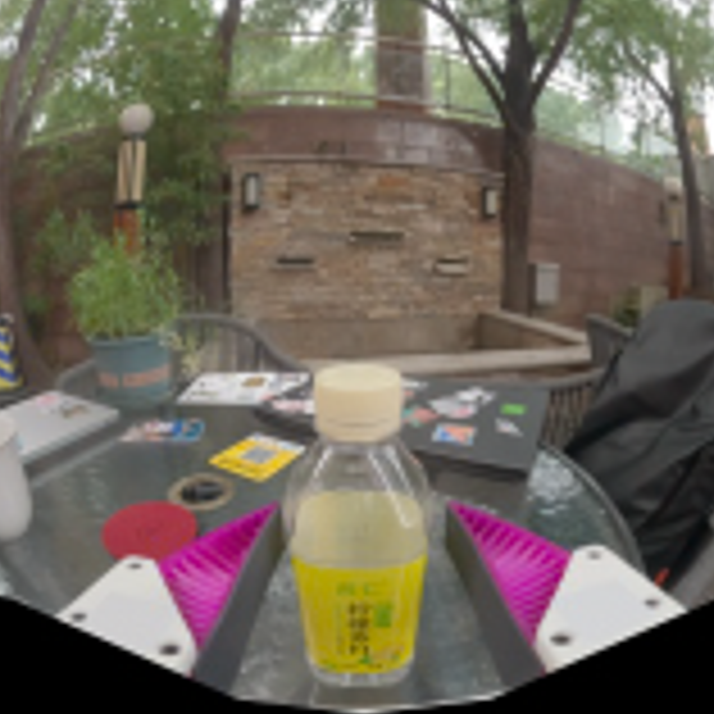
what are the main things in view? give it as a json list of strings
["bottle", "glass table", "potted plant", "laptop", "red disc", "yellow card", "stickers", "chairs", "trees", "stone wall", "black bag or fabric", "white cup-like vessel"]
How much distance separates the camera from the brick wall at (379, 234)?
11.1 feet
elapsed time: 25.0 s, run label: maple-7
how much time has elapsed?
25.0 s
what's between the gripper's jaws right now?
a bottle with a yellow label
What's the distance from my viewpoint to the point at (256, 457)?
1.4 feet
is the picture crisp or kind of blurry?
kind of blurry, low resolution
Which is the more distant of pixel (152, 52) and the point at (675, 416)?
pixel (152, 52)
